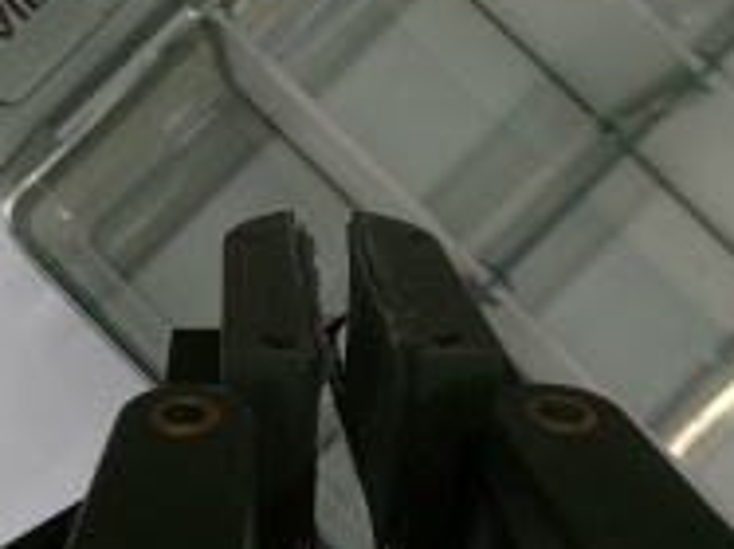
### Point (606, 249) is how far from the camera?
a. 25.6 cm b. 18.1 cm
b. 18.1 cm

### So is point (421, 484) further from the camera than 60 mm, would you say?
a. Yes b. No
a. Yes

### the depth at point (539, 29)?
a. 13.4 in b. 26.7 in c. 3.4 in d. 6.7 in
d. 6.7 in

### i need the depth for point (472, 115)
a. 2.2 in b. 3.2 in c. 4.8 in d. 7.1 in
d. 7.1 in

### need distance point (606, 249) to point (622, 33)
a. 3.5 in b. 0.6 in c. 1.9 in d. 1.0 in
c. 1.9 in

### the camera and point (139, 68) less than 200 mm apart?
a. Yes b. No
a. Yes

